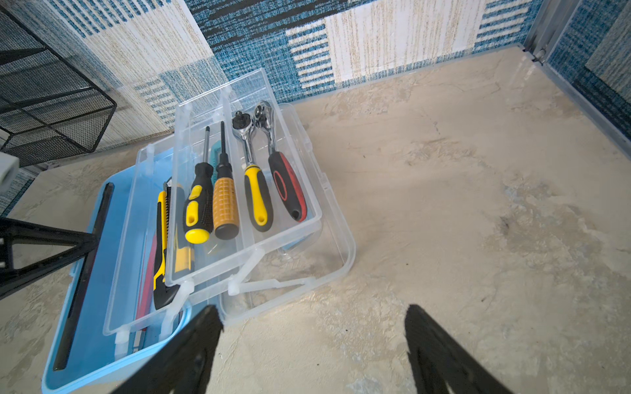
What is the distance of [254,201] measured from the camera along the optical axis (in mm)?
189

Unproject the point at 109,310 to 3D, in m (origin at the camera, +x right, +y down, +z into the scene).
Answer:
(-0.190, 0.102, 0.208)

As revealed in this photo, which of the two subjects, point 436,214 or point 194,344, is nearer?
point 194,344

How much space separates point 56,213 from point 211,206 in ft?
1.76

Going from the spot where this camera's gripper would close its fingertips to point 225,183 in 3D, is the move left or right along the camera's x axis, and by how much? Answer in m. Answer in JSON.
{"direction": "left", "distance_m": 0.079}

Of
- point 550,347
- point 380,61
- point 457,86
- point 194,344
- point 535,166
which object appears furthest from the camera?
point 380,61

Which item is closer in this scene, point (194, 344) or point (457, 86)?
point (194, 344)

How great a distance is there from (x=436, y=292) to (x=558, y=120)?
272mm

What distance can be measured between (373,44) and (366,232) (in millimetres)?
329

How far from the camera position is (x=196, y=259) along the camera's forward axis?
0.611ft

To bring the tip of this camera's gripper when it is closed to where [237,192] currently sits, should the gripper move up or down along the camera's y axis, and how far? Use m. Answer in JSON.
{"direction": "up", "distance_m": 0.052}

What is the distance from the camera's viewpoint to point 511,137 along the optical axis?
0.29 metres

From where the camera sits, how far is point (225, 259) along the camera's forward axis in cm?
16.1

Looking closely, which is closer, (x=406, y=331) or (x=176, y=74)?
(x=406, y=331)

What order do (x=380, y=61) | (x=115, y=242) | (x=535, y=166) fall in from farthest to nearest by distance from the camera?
(x=380, y=61), (x=115, y=242), (x=535, y=166)

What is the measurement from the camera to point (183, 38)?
0.40 m

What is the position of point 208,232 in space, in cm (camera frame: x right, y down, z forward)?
(-8.7, 3.0, 18.6)

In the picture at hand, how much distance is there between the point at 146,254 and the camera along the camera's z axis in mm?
258

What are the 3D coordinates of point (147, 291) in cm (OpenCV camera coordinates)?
(-16.5, 9.1, 22.3)

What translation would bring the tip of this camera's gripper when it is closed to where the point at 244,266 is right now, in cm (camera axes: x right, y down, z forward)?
(-5.2, 0.3, 8.0)

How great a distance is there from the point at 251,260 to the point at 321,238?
0.13 metres

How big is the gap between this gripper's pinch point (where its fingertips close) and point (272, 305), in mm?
189

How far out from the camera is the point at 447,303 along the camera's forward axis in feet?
0.72

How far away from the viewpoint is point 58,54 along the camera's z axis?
0.41 m

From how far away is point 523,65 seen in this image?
13.62 inches

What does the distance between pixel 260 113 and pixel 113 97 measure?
454mm

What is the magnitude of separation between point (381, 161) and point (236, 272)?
23.8 cm
